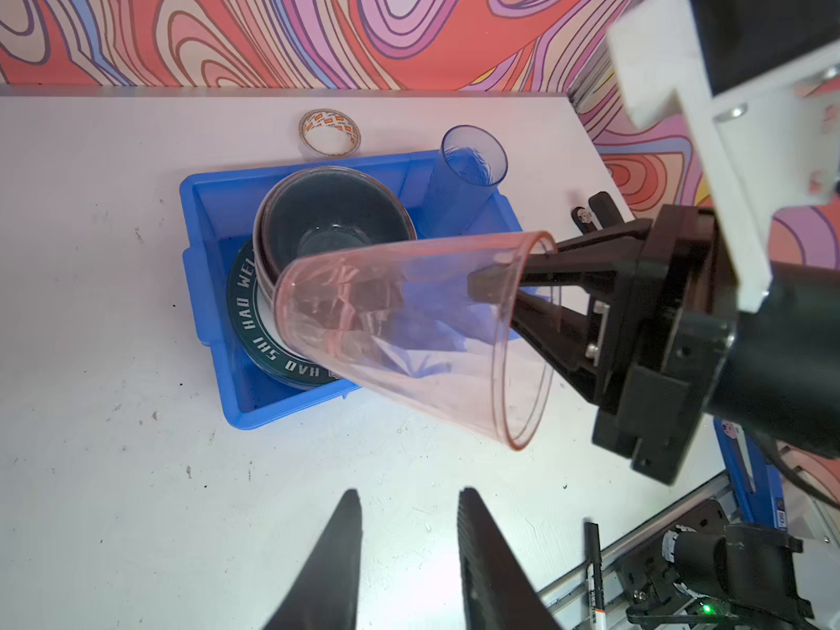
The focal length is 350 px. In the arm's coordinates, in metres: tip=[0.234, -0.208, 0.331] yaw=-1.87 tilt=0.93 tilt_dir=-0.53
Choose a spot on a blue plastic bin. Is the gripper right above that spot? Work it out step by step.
Blue plastic bin: pixel (220, 198)
Where the gripper would land: (318, 491)
Offset right in the image ≈ -0.136 m
Offset up in the image ≈ 0.268 m
Image right, in the arm's axes = (cos(yaw), sin(yaw)) = (cos(-1.87), sin(-1.87)) = (-0.295, -0.956)
Image up, in the arm's axes = (-sin(yaw), cos(yaw)) = (0.956, -0.295)
Move = offset right × image right + offset up × image up = -0.136 × (-0.295, -0.956) + 0.268 × (0.956, -0.295) = (0.296, 0.051) m
New position = tip + move = (0.234, -0.208) + (0.296, 0.051) = (0.530, -0.157) m
Distance to move = √(0.296² + 0.051²) = 0.300 m
Lined up (within 0.02 m)? 0.300 ≥ 0.02, so no
